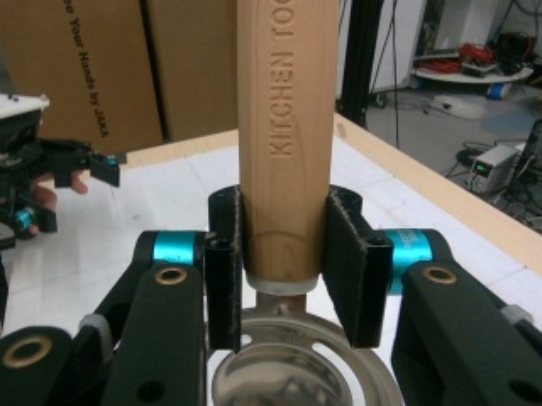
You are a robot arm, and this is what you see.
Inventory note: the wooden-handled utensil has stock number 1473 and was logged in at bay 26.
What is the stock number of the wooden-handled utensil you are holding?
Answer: Stock number 1473.
Depth estimate for the handle seen at (283,127), please. Use cm. Return JSON.
Answer: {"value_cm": 8.9}
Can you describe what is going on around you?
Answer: My black gripper jaws are holding a kitchen utensil with a wooden handle and a shiny metal end, above a white work surface with a wooden edge. Someone's fingers and another black device with blue-green parts are at the left. Cables and equipment clutter the floor in the background.
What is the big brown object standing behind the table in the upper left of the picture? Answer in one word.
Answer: Box
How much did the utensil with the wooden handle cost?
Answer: I can't tell its price.
